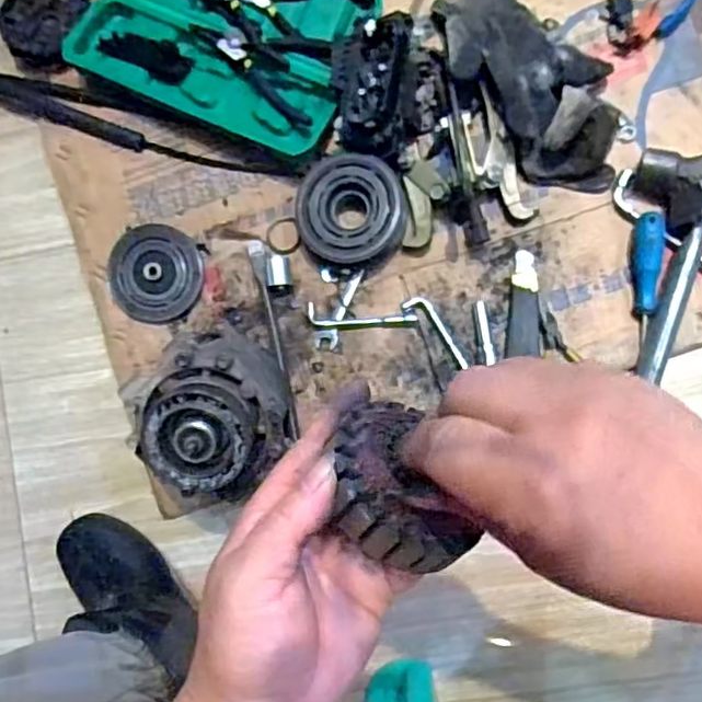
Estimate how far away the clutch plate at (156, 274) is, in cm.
74.6
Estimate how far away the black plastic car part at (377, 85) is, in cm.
68.2
